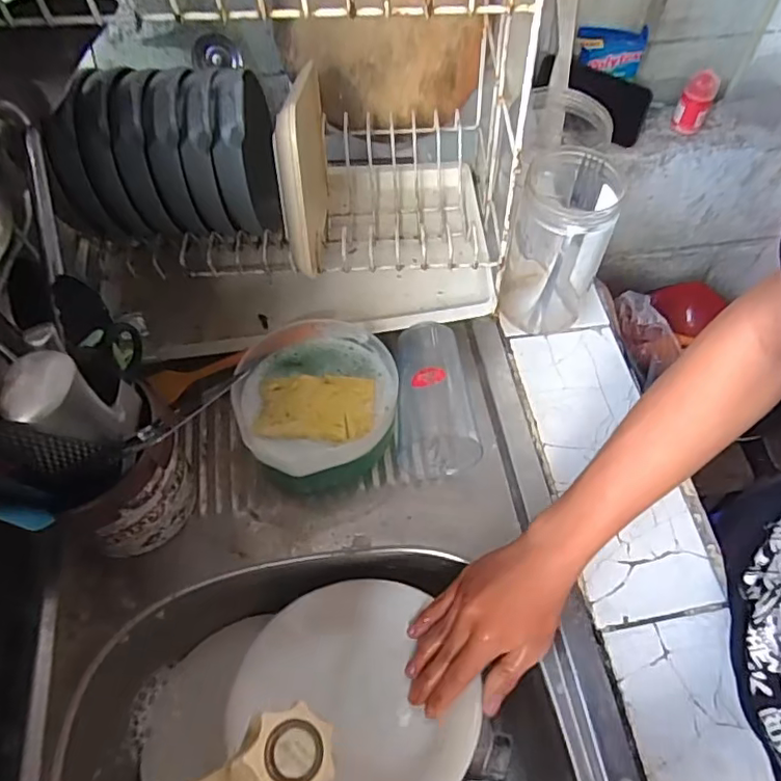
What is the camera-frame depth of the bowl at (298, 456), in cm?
55.4
